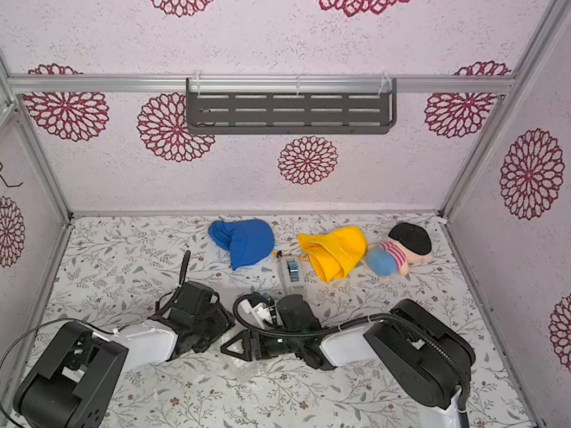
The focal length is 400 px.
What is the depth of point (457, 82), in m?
0.955
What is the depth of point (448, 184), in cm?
120.9
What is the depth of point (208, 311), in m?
0.878
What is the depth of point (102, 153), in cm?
111.3
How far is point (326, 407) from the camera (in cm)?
87.1
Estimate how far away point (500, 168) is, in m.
1.043
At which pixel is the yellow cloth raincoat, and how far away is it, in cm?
(333, 253), 104.0 cm
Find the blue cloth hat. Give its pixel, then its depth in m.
(247, 241), 1.126 m
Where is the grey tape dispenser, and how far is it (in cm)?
(293, 266), 104.5 cm
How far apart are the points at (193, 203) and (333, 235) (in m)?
0.444
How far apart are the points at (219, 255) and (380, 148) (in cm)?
53.9
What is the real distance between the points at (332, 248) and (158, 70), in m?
0.616
